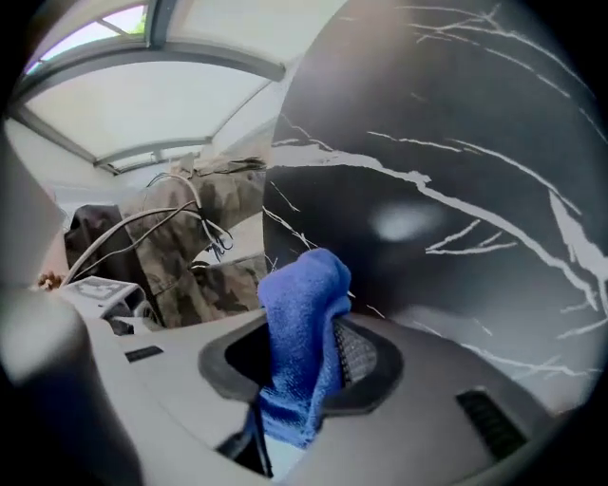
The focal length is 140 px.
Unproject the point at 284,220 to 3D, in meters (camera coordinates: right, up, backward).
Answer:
(-0.020, 0.021, -0.146)

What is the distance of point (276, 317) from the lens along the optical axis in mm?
75

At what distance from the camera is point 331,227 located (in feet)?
0.36

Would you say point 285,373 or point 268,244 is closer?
point 285,373

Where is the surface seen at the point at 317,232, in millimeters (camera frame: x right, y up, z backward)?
(12, 7, -120)

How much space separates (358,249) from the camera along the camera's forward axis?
9.8 cm

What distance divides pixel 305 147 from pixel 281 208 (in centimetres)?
6.3

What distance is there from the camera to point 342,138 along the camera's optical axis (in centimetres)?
8.0

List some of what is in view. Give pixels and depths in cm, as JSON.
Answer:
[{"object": "cloth", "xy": [302, 333], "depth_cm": 7.3}]

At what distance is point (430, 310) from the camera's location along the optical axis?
7.1 cm

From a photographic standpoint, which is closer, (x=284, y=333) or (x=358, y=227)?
(x=284, y=333)

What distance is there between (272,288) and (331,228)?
6.1cm

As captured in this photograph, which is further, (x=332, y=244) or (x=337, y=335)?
(x=332, y=244)

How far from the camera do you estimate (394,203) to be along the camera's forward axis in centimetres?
7.3

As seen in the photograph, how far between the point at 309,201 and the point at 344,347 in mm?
106

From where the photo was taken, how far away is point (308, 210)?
120mm

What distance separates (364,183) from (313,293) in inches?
2.90

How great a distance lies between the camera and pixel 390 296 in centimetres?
9.0
